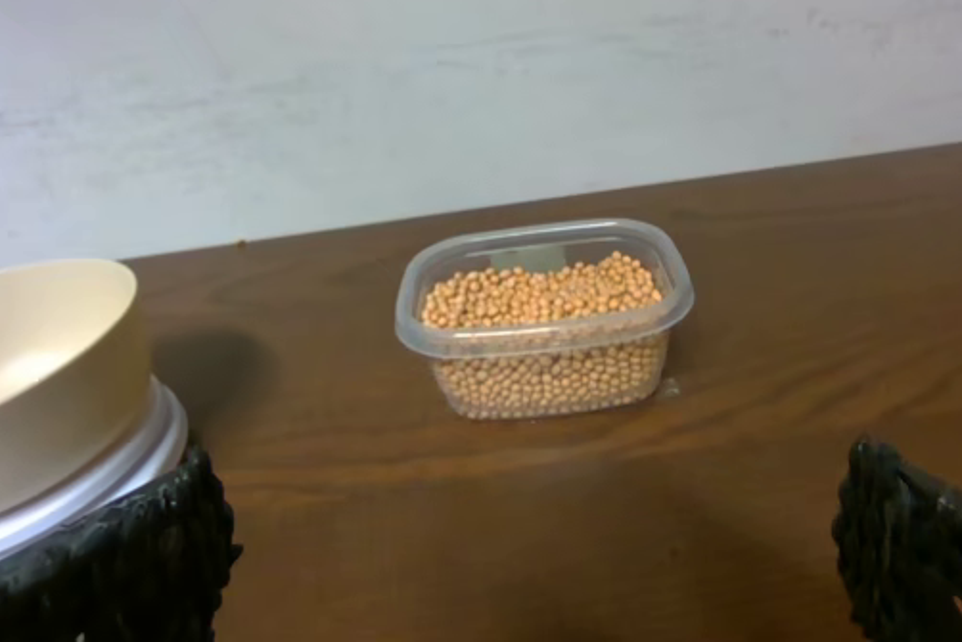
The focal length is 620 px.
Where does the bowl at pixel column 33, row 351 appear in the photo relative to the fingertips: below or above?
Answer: The bowl at pixel column 33, row 351 appears above the fingertips in the photo.
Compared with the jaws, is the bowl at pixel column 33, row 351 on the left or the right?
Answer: Going by the photo, left.
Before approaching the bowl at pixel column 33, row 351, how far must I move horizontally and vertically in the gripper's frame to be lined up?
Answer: Move 29.8 cm to the left and 11.6 cm down.
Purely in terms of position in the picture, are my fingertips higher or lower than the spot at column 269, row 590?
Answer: The fingertips are higher in the picture.
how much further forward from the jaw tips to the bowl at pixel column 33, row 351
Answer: It's 25.1 cm.
